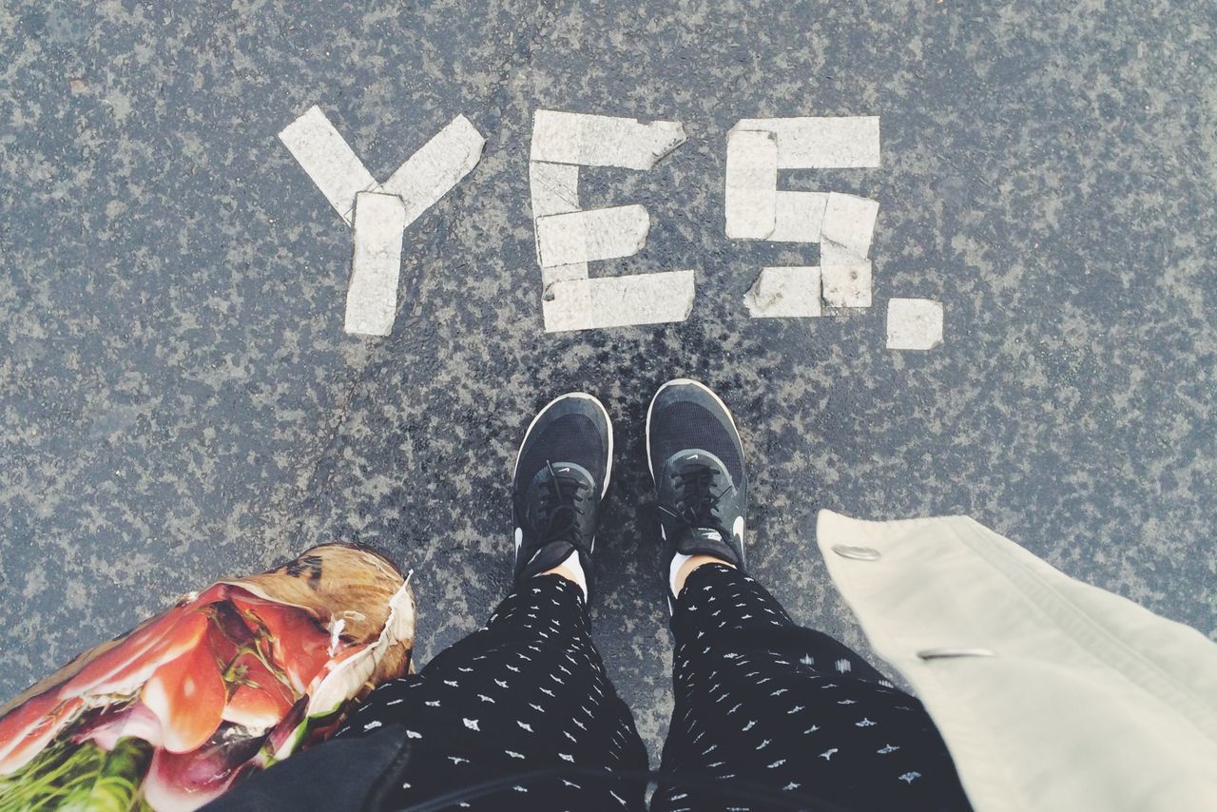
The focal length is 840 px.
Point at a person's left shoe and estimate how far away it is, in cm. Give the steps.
Location: (560, 485)
Edge pixels: (540, 572), (579, 392)
Size in the image = sqrt((579 - 540)^2 + (572 - 392)^2) = 184 px
Real size: about 19.0 cm
Distance = focal length * real size / size in the image = 840 * 19.0 / 184 = 86.7 cm
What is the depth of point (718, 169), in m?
0.860
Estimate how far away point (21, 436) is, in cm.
85.7
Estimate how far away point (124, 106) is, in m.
0.867
